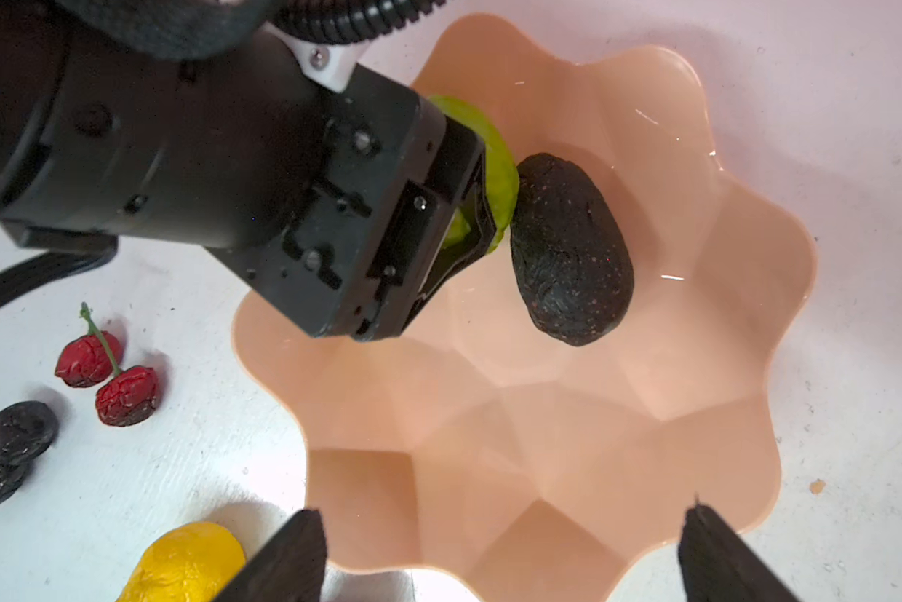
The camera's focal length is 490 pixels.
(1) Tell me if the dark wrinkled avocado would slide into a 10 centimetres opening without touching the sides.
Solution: Yes
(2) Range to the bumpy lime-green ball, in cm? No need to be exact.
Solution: 22 centimetres
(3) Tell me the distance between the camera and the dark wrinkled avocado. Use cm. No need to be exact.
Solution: 22 centimetres
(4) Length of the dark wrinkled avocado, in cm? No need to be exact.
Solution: 9 centimetres
